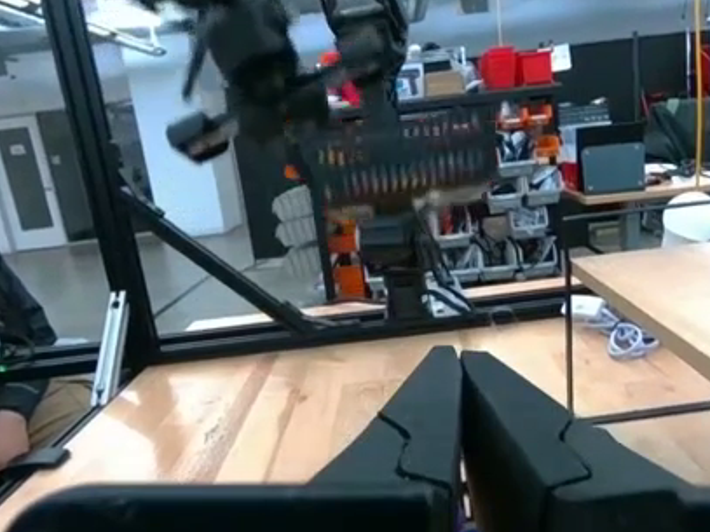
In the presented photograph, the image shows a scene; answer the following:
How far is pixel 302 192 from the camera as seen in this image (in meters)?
2.751

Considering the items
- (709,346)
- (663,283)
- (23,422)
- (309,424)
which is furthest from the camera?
(23,422)

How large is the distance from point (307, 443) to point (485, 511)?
44.9 cm

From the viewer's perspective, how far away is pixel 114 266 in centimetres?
73.8

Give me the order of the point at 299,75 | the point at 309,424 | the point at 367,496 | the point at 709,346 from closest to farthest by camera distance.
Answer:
the point at 367,496 → the point at 709,346 → the point at 299,75 → the point at 309,424

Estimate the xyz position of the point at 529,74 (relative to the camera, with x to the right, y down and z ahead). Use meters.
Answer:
(0.672, -0.736, 2.123)

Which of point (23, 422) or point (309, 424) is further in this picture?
point (23, 422)

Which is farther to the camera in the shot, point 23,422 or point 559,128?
point 559,128

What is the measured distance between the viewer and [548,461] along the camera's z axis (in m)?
0.061

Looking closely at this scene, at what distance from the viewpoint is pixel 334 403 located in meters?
0.578

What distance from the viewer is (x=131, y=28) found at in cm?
384.6

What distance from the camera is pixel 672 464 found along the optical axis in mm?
392

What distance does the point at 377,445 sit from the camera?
0.066 meters

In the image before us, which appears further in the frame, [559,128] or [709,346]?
[559,128]

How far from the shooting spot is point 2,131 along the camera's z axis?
3946 mm

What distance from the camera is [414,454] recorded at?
64 mm

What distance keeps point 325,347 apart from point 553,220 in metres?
1.679

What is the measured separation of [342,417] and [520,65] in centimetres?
194.1

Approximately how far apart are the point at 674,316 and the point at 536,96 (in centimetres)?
200.1

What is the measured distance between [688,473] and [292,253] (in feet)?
8.621

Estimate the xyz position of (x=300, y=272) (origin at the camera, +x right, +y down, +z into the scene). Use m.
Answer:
(-0.271, 0.037, 2.951)

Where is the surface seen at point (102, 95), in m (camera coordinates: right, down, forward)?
(-0.308, -0.209, 0.717)

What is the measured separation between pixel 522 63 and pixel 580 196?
0.555 metres
